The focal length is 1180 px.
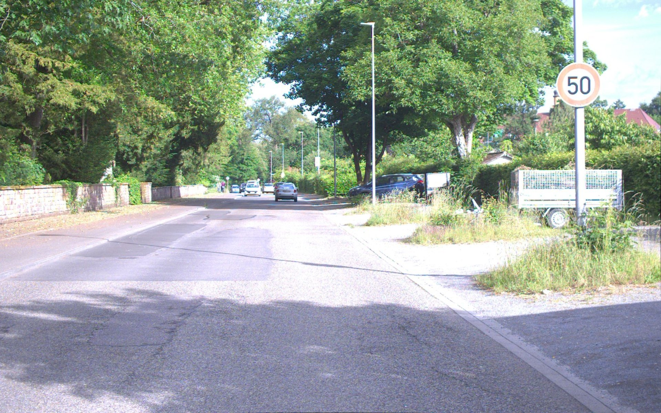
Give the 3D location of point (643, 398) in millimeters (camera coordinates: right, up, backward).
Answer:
(2013, -1246, -7543)

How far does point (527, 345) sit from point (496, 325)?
4.48ft

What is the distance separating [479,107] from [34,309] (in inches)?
1696

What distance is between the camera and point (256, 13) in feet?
149

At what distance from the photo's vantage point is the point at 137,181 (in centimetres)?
7029

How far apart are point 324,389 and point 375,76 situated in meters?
47.3

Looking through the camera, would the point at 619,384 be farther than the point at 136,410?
Yes

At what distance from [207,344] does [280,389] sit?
217 centimetres

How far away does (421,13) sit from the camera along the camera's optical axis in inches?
2119

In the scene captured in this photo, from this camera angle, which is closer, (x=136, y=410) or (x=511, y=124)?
(x=136, y=410)

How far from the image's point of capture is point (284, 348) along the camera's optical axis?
9.43 m

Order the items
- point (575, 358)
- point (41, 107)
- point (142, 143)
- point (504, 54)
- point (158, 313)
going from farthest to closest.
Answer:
point (142, 143) > point (504, 54) > point (41, 107) > point (158, 313) > point (575, 358)

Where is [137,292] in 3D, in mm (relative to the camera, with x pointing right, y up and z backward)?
(-2271, -1060, -14030)

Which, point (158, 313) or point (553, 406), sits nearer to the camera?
point (553, 406)

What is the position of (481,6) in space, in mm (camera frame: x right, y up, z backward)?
(7178, 9146, -55334)

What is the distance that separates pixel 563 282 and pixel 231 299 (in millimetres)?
4019

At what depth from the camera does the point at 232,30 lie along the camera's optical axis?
46.5 meters

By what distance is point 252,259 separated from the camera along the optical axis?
2004cm

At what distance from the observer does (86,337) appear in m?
9.96

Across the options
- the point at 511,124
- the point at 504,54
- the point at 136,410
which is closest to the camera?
the point at 136,410

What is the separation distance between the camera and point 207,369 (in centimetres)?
836

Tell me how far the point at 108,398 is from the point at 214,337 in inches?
116

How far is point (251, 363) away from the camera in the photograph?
8.65 metres
